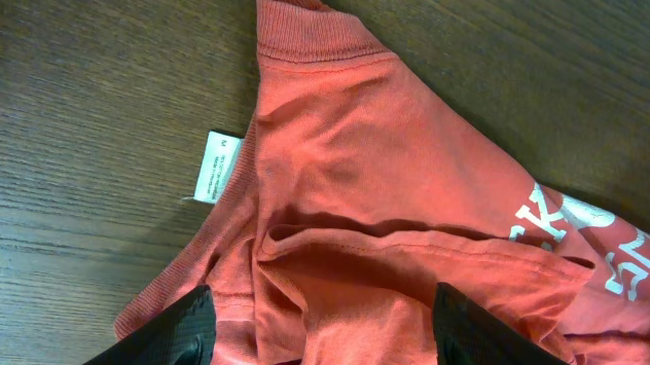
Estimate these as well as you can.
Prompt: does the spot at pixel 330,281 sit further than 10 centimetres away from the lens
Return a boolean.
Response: true

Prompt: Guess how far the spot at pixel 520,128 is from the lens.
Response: approximately 19.9 centimetres

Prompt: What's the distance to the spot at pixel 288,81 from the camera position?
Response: approximately 13.4 centimetres

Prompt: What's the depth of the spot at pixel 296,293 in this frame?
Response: approximately 14.6 centimetres

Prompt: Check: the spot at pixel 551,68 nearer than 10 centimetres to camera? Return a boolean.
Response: false

